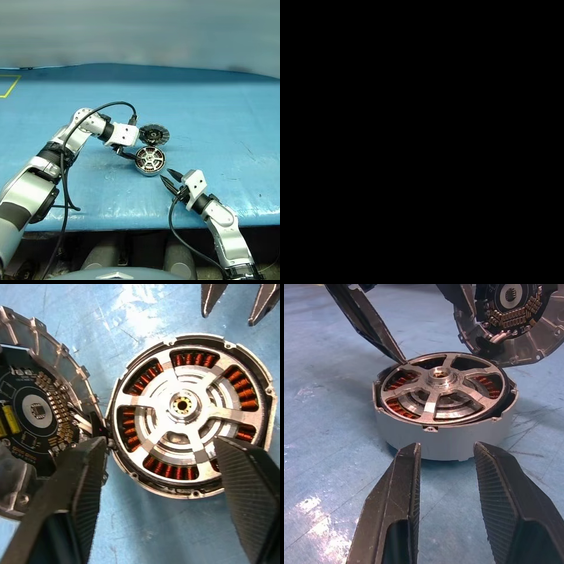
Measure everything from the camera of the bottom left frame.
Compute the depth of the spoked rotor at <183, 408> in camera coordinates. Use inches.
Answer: 5.1 in.
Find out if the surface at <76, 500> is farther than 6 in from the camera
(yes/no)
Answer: No.
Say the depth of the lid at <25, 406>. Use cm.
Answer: 9.8 cm.
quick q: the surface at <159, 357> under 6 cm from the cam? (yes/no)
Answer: No.
